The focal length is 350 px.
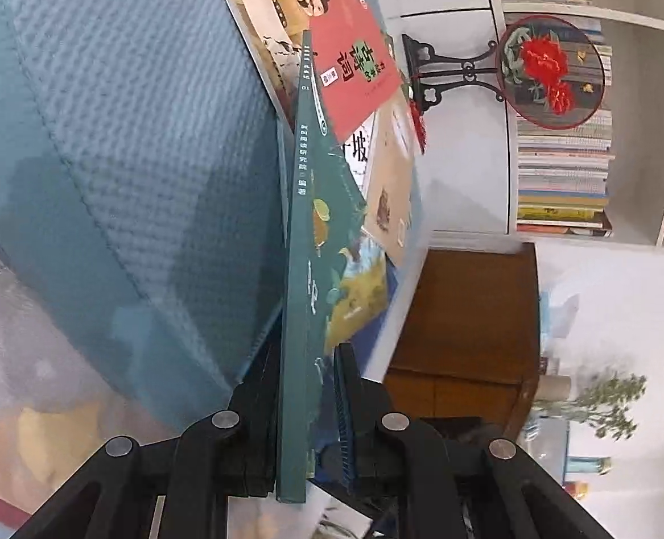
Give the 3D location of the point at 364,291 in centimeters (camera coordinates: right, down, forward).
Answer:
(2.9, 2.0, 31.3)

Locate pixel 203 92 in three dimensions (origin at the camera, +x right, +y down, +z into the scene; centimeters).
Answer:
(-5.9, -8.3, 14.1)

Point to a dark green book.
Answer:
(301, 294)

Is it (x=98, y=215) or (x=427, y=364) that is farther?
(x=427, y=364)

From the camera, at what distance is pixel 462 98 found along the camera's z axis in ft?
1.861

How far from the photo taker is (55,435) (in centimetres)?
8.6

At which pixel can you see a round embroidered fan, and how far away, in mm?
[548,71], 435 mm

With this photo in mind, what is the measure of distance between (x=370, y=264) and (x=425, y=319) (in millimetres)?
361

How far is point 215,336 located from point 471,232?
0.706 metres

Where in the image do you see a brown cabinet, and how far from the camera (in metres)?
(469, 332), 0.584 metres

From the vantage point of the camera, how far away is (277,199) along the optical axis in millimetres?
203

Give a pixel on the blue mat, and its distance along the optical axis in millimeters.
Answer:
(99, 123), 97 millimeters

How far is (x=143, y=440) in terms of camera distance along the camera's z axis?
123mm

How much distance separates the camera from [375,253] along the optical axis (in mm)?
332

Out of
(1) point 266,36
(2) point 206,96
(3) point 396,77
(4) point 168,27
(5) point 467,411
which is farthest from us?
(5) point 467,411

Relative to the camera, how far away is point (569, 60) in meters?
0.405

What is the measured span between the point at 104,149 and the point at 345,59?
8.70 inches

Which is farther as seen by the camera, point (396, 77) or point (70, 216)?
point (396, 77)

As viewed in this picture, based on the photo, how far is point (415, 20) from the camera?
19.76 inches

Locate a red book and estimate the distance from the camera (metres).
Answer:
[344,38], 0.251 metres

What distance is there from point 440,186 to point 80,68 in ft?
2.332

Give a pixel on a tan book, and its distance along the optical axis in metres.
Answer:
(391, 191), 0.363 metres

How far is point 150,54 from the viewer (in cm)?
11.0
